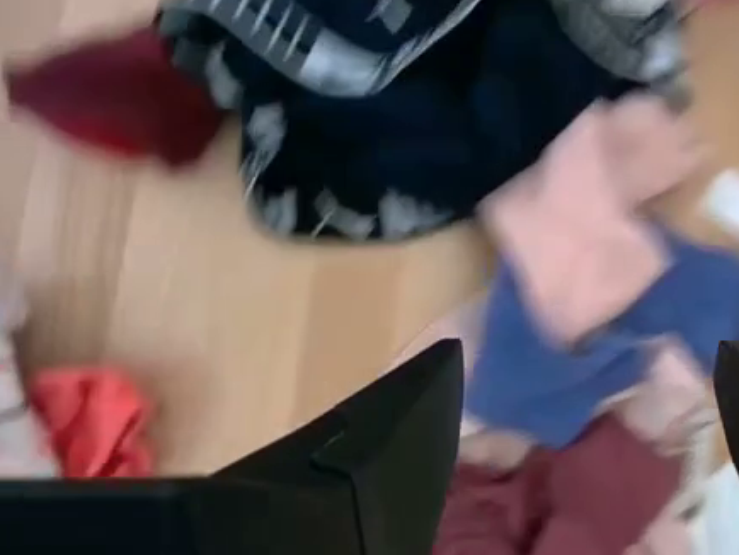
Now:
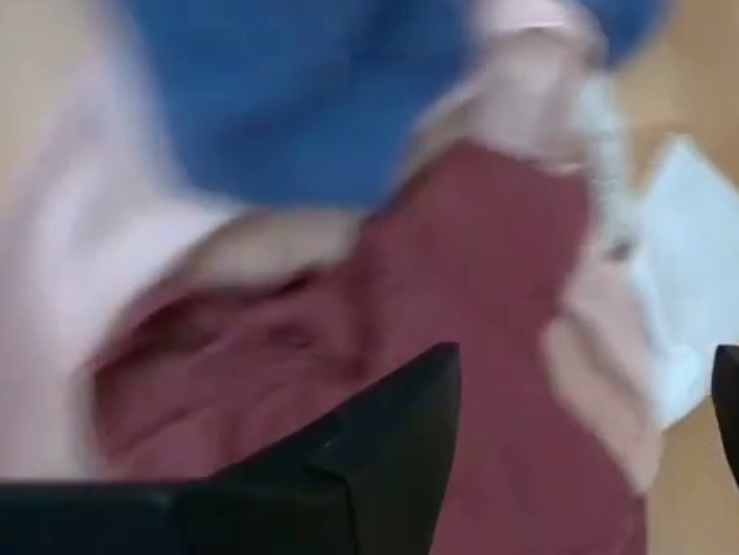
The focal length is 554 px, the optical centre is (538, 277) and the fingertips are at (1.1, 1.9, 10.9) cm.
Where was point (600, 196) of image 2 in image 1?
[686, 477]
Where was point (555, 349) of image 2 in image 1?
out of view
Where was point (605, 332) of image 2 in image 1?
out of view
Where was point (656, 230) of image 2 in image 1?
[713, 507]
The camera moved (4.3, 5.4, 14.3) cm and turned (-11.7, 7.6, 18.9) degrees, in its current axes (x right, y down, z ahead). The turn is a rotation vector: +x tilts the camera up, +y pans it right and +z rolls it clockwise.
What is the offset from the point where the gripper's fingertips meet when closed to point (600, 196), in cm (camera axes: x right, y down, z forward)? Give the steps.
Match in image 1: (686, 477)
Lens distortion: small
Corrected for the turn = (686, 477) rotated by (11.7, -7.6, -18.9) degrees = (641, 312)
Disparity in y = 312 - 196 = 116 px
Pixels from centre = 312 - 277 = 35 px
Depth = (focal length * move down - pixels from centre * move ahead) / disparity = (554 * 5.4 - 35 * 14.3) / 116 = (2991.6 - 500.5) / 116 = 2491.1 / 116 = 21.5 cm
Right of the camera = (x - centre x) * depth / focal length = (600 - 538) * 21.5 / 554 = 2.4 cm
Down from the camera = (y - centre y) * depth / focal length = (196 - 277) * 21.5 / 554 = -3.1 cm
From the fingertips = (right, down, depth) - fingertips = (2.4, -3.1, 21.5) - (1.1, 1.9, 10.9) = (1.3, -5.0, 10.6) cm
Between the fingers? no
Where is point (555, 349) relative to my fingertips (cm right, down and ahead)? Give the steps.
Match in image 1: out of view, so can't triangulate
Estimated depth ~ 22.5 cm
Right of the camera = (x - centre x) * depth / focal length = (555 - 538) * 22.5 / 554 = 0.7 cm
Down from the camera = (y - centre y) * depth / focal length = (349 - 277) * 22.5 / 554 = 2.9 cm
From the fingertips = (right, down, depth) - fingertips = (0.7, 2.9, 22.5) - (1.1, 1.9, 10.9) = (-0.4, 1.0, 11.6) cm
Between the fingers? no
